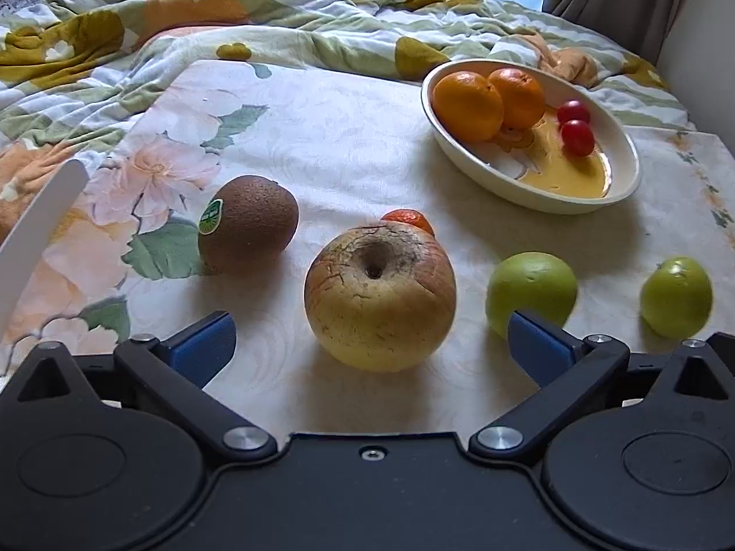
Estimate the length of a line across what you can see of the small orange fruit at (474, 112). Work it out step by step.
Physical span: about 5.8 cm
Edge pixels: (441, 79), (496, 133)
Span in the image = sqrt((496 - 441)^2 + (133 - 79)^2) = 77 px
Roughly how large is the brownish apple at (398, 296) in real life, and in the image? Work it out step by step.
Physical span: about 6.5 cm
Edge pixels: (304, 296), (455, 296)
Span in the image = 455 - 304 = 151 px
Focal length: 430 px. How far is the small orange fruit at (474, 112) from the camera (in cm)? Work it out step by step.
Distance = focal length * physical span / span in the image = 430 * 5.8 / 77 = 32.4 cm
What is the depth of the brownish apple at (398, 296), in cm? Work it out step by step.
Distance = focal length * physical span / span in the image = 430 * 6.5 / 151 = 18.5 cm
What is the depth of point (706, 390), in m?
0.07
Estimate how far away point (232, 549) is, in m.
0.04
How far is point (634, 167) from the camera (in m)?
0.30
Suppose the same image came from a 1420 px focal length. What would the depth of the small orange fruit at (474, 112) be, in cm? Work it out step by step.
Distance = focal length * physical span / span in the image = 1420 * 5.8 / 77 = 107.0 cm
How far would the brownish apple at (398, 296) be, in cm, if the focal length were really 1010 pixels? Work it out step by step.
Distance = focal length * physical span / span in the image = 1010 * 6.5 / 151 = 43.5 cm
